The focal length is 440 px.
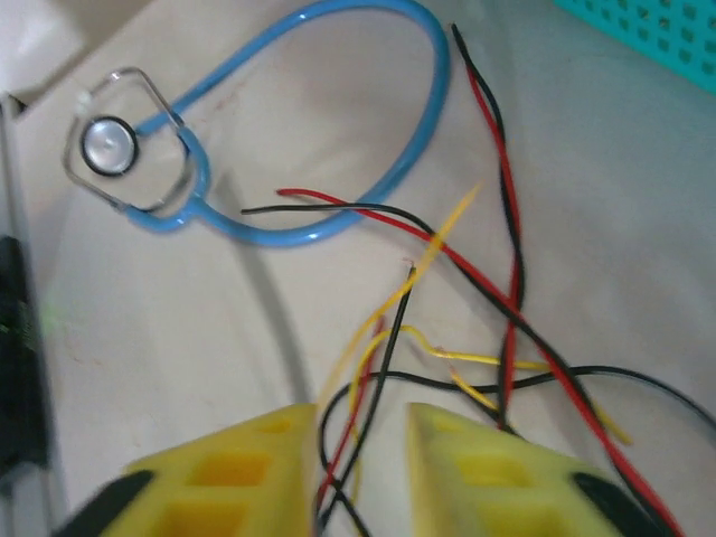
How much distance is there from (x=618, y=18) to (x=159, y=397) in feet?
0.980

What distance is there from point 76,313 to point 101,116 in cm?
14.9

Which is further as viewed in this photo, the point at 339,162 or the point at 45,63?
the point at 45,63

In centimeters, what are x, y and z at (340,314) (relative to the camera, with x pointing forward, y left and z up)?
(22.2, 0.8, -2.3)

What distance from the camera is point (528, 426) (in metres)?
0.172

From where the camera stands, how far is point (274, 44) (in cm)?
32.4

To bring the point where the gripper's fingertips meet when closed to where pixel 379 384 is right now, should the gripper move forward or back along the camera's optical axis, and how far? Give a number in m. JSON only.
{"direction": "forward", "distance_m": 0.104}

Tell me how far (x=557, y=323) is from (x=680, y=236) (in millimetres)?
60

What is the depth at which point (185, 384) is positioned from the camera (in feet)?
0.800

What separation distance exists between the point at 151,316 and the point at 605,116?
0.274 meters

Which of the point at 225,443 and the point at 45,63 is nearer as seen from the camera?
the point at 225,443

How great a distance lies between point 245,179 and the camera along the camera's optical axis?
0.283 metres

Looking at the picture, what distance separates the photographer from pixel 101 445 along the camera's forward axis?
0.823 ft

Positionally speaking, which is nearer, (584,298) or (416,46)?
(584,298)

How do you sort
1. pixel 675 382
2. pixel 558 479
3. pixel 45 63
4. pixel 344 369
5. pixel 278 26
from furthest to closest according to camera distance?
pixel 45 63 → pixel 278 26 → pixel 344 369 → pixel 675 382 → pixel 558 479

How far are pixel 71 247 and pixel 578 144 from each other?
34.8cm

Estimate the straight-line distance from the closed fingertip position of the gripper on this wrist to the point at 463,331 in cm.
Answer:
11.2

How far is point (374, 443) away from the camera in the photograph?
19.3 centimetres

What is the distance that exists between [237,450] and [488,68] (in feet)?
0.787

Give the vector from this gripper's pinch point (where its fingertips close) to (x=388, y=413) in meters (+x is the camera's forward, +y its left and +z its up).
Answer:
(0.101, -0.013, -0.031)

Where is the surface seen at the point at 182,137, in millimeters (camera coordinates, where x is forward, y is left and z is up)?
(306, 121, 92)

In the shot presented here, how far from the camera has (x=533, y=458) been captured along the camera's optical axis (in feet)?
0.225

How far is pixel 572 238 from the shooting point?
0.192 meters

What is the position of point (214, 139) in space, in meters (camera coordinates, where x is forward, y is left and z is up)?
(0.311, 0.100, 0.092)

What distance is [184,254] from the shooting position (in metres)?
0.281

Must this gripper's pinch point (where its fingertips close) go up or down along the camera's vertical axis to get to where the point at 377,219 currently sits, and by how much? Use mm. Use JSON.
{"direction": "up", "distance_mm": 59}

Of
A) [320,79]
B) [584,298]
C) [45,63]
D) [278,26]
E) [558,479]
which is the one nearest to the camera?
[558,479]
